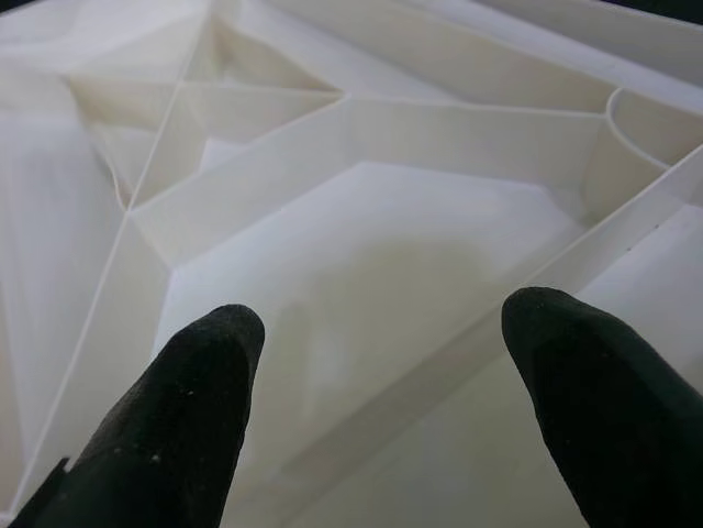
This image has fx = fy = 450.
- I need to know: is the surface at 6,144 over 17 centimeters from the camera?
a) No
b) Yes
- b)
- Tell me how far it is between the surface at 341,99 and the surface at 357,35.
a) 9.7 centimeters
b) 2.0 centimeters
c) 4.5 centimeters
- a)
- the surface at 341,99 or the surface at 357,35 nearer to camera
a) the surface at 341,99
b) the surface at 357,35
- a)
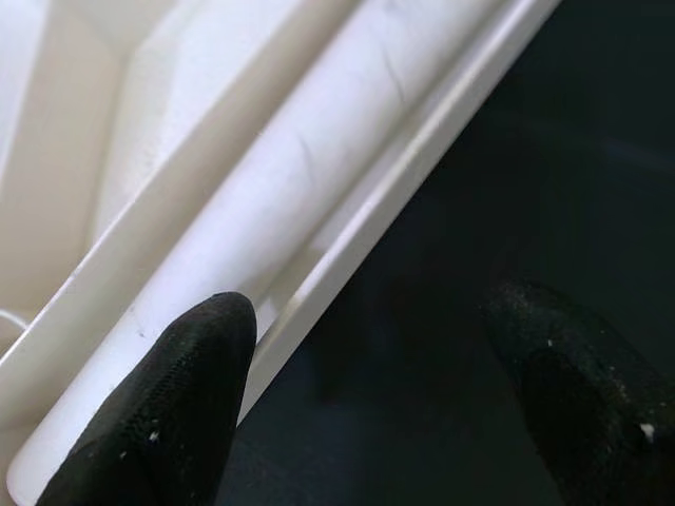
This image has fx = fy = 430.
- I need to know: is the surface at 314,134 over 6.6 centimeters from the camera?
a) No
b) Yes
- b)
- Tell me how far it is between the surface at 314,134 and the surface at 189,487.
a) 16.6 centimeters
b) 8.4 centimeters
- b)
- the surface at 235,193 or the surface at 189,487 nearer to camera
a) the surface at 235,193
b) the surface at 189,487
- b)
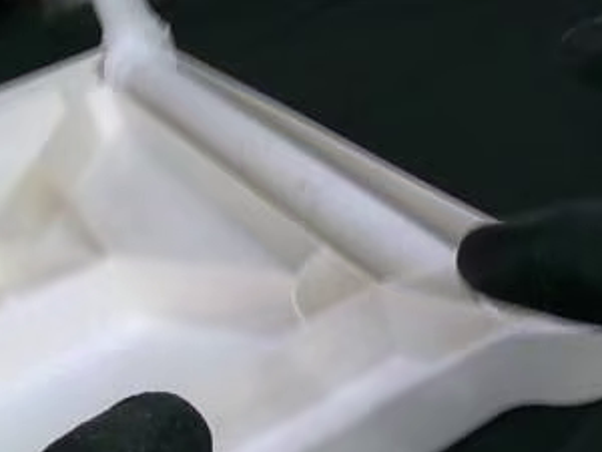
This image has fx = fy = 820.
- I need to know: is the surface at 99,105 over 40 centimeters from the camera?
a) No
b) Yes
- b)
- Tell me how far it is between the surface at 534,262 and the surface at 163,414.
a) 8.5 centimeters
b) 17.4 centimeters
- a)
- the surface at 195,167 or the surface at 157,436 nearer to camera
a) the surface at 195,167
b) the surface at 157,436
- b)
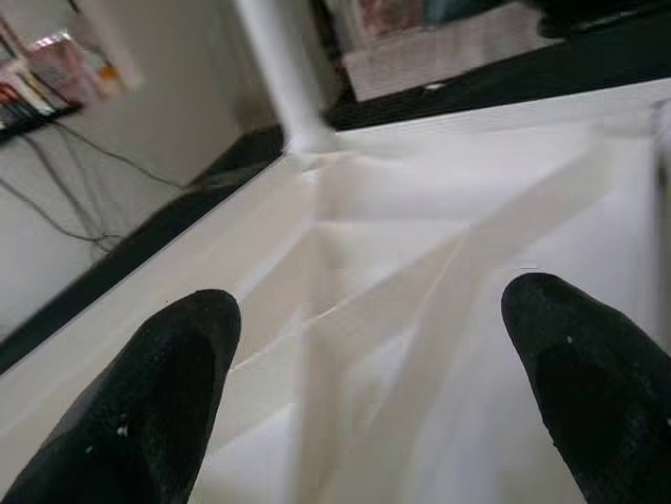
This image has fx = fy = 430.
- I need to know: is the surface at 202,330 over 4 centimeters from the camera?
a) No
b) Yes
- b)
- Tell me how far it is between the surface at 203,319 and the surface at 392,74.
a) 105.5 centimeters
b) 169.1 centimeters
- a)
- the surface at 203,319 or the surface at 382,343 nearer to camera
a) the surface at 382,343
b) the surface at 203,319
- b)
